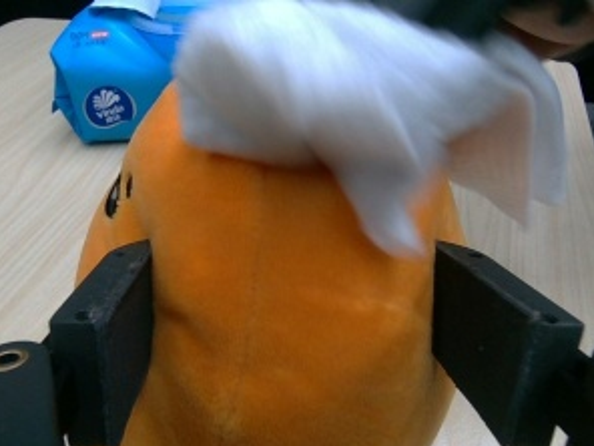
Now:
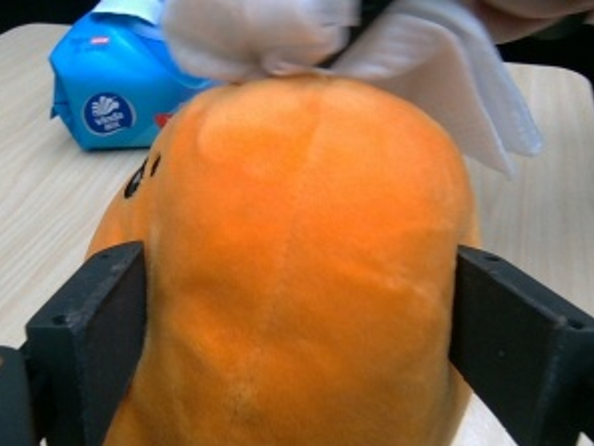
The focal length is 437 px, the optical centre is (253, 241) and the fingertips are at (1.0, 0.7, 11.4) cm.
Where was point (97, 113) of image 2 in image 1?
[98, 107]
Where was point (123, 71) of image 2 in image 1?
[123, 64]
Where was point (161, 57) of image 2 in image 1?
[161, 50]
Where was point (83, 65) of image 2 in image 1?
[83, 59]
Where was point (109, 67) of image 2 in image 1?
[109, 60]
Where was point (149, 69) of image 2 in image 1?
[148, 62]
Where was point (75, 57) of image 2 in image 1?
[75, 51]
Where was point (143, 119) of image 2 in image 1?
[143, 111]
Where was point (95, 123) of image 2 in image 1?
[96, 116]
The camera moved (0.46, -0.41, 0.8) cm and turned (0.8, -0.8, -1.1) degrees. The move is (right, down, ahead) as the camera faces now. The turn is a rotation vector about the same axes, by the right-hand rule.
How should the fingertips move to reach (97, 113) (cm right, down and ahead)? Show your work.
In image 1: (98, 107)
Lens distortion: small
Without the rotation = (98, 107) rotated by (-0.8, 0.8, 1.1) degrees = (108, 111)
Disparity in x = 108 - 97 = 11 px
Pixels from centre = 108 - 253 = -145 px
Depth = (focal length × move right - pixels from centre × move ahead) / disparity = (437 × 0.46 - (-145) × 0.8) / 11 = (201.02 - (-116)) / 11 = 317.02 / 11 = 28.8 cm
Right of the camera = (x - centre x) × depth / focal length = (97 - 253) × 28.8 / 437 = -10.3 cm
Down from the camera = (y - centre y) × depth / focal length = (113 - 241) × 28.8 / 437 = -8.4 cm
From the fingertips = (right, down, depth) - fingertips = (-10.3, -8.4, 28.8) - (1.0, 0.7, 11.4) = (-11.3, -9.1, 17.4) cm
Is that point where the fingertips would close? no
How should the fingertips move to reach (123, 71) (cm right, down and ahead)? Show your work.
In image 1: (123, 64)
Lens distortion: small
Without the rotation = (123, 64) rotated by (-0.8, 0.8, 1.1) degrees = (134, 69)
Disparity in x = 134 - 123 = 11 px
Pixels from centre = 134 - 253 = -119 px
Depth = (focal length × move right - pixels from centre × move ahead) / disparity = (437 × 0.46 - (-119) × 0.8) / 11 = (201.02 - (-95.2)) / 11 = 296.22 / 11 = 26.9 cm
Right of the camera = (x - centre x) × depth / focal length = (123 - 253) × 26.9 / 437 = -8.0 cm
Down from the camera = (y - centre y) × depth / focal length = (71 - 241) × 26.9 / 437 = -10.5 cm
From the fingertips = (right, down, depth) - fingertips = (-8.0, -10.5, 26.9) - (1.0, 0.7, 11.4) = (-9.0, -11.2, 15.5) cm
Is that point where the fingertips would close? no
